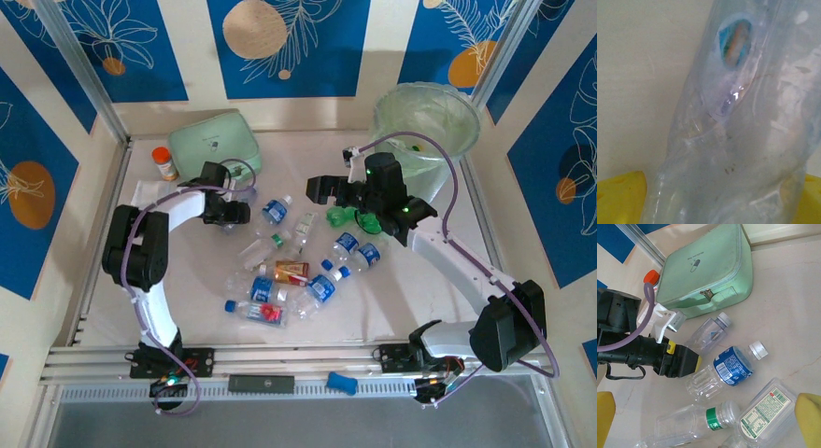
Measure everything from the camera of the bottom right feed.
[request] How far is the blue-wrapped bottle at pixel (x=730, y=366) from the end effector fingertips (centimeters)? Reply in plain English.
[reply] It's 22.3 centimetres.
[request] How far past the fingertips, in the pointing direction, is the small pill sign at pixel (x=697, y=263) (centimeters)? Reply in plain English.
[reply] Something like 44.1 centimetres.
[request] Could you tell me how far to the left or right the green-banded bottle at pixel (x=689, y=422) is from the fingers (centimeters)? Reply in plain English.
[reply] It comes to 2.5 centimetres left.
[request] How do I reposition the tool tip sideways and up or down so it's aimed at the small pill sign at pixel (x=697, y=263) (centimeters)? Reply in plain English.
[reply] That's 1.9 centimetres left and 2.7 centimetres up.
